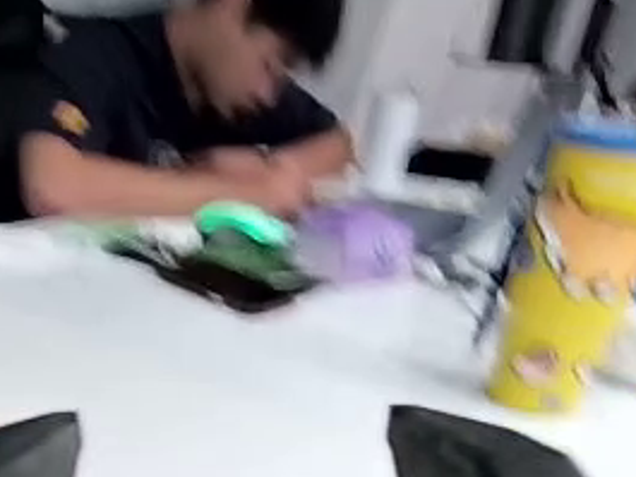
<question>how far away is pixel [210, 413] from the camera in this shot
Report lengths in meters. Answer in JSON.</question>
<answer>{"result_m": 0.468}</answer>
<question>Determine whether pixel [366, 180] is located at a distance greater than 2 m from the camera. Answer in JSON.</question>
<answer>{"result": false}</answer>
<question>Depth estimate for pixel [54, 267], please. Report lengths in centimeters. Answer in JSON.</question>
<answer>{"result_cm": 72.8}</answer>
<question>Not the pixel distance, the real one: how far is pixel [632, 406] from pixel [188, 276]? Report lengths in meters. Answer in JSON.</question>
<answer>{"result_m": 0.407}</answer>
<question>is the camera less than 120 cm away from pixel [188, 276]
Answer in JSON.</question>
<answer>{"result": true}</answer>
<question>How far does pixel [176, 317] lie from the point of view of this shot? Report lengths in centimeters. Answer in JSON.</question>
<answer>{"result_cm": 63.6}</answer>
